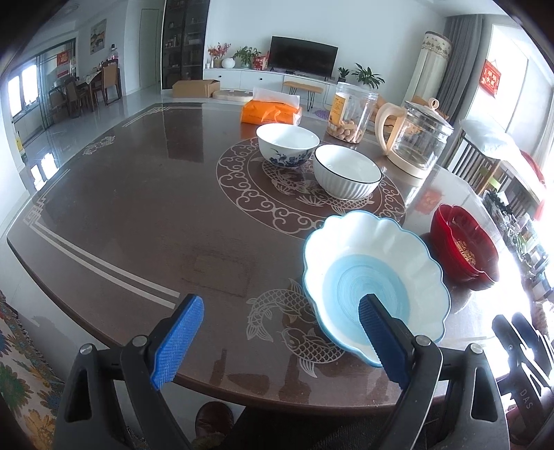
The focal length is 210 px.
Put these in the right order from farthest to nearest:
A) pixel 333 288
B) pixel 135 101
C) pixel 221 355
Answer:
1. pixel 135 101
2. pixel 333 288
3. pixel 221 355

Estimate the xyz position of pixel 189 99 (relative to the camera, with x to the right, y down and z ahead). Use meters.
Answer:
(-1.190, -1.819, 2.181)

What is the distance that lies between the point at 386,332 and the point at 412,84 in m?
3.03

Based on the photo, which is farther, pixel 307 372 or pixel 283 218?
pixel 283 218

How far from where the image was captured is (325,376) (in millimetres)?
165

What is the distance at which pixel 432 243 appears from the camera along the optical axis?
0.30 m

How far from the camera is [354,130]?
0.48m

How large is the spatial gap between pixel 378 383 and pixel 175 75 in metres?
3.73

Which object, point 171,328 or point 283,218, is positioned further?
point 283,218

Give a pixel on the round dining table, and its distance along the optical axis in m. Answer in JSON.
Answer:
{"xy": [138, 214], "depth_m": 0.251}

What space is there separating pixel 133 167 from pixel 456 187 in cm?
89.4

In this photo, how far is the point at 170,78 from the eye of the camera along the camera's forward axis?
7.441ft

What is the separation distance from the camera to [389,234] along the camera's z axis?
9.45 inches

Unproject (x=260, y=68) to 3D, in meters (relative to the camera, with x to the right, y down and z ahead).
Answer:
(-0.261, -2.219, 2.121)

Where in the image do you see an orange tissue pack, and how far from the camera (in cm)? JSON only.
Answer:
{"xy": [272, 110], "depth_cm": 46.3}

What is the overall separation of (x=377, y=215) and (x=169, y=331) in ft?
1.09

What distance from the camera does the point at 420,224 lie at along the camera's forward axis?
1.100ft

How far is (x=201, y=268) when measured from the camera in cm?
21.9

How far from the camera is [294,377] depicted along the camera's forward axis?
161 mm
